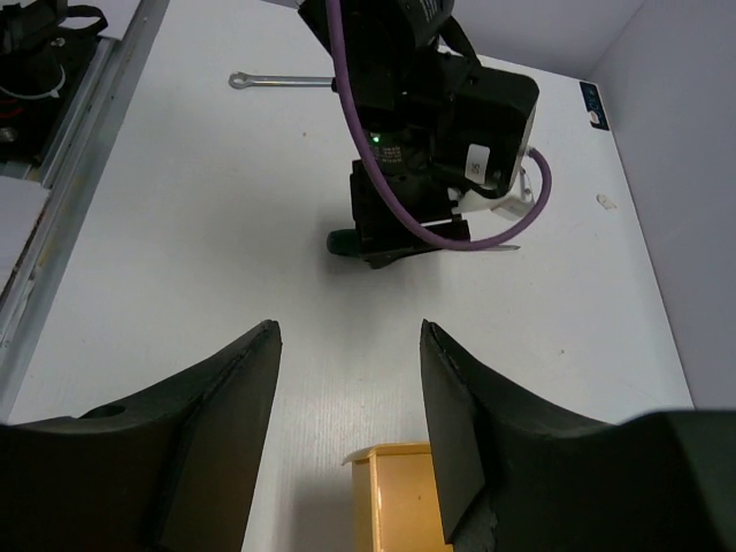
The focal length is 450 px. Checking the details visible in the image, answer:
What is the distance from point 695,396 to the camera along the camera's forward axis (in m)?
0.527

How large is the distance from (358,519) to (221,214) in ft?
1.129

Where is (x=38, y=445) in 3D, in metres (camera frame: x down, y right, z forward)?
(0.016, -0.032, 0.044)

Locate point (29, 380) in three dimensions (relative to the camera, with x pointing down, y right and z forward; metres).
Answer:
(0.082, -0.288, 0.377)

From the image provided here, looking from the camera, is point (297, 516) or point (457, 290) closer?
point (297, 516)

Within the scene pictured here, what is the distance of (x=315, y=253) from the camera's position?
1.634ft

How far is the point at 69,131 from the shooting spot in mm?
487

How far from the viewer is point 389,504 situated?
0.311 m

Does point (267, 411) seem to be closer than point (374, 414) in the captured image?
Yes

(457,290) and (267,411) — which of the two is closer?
(267,411)

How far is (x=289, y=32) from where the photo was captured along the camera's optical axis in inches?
25.51

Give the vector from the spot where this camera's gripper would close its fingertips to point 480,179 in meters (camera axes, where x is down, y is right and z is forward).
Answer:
(-0.084, 0.079, 0.144)

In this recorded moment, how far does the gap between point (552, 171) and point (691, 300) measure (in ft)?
0.809

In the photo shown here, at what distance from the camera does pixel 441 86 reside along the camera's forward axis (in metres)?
0.271

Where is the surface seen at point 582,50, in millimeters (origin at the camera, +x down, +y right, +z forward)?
(-400, 367, 764)

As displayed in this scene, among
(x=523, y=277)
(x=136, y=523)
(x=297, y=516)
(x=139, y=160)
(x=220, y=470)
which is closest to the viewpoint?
(x=136, y=523)

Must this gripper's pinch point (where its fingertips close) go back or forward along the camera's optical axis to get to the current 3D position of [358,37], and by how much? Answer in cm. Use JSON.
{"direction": "forward", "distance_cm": 9.9}

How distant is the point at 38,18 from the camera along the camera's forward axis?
1.364 ft

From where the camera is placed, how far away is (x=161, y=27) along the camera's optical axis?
594mm

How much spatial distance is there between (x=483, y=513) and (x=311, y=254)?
437 mm

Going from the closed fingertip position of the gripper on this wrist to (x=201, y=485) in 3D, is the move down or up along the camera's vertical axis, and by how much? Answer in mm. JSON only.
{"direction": "down", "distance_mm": 20}

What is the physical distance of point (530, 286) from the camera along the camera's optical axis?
0.547 m

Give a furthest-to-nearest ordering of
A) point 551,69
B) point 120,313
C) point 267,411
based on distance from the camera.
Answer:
point 551,69, point 120,313, point 267,411

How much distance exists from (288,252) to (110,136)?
24.5 cm

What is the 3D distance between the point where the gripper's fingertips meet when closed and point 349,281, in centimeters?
34.4

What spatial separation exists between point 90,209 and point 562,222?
1.867ft

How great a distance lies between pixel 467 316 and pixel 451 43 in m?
0.294
